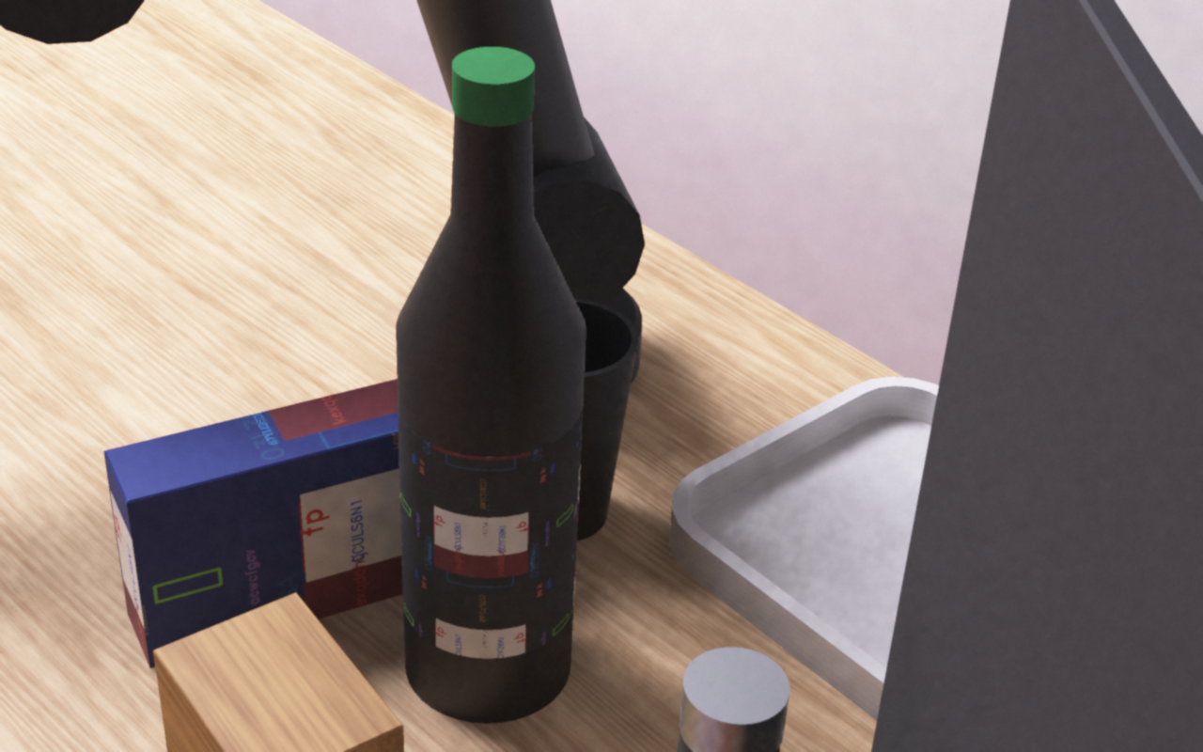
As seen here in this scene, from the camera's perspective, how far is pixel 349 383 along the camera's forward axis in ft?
3.325

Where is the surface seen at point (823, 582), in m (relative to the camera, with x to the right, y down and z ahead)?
(0.108, 0.100, 0.893)

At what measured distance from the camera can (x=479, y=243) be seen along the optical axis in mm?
692

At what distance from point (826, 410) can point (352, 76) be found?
1.663 feet

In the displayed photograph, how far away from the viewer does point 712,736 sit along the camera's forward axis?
0.509 m

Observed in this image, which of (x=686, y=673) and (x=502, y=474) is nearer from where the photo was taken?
(x=686, y=673)

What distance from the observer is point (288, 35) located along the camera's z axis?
4.466 feet

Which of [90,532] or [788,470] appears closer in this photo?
[90,532]

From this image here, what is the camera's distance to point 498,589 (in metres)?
0.766

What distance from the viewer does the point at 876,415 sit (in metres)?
1.002

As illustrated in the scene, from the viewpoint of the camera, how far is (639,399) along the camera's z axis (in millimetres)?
1013

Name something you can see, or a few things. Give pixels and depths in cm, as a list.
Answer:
- bottle (490, 423): 71.5 cm

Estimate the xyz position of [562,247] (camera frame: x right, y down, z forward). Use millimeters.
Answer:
(-20, -66, 941)

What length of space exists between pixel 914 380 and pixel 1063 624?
23.59 inches

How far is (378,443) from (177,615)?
4.65 inches

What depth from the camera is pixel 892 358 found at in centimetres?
121.5

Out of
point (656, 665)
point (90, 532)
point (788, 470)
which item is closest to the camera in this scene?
point (656, 665)

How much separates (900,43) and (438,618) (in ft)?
1.670
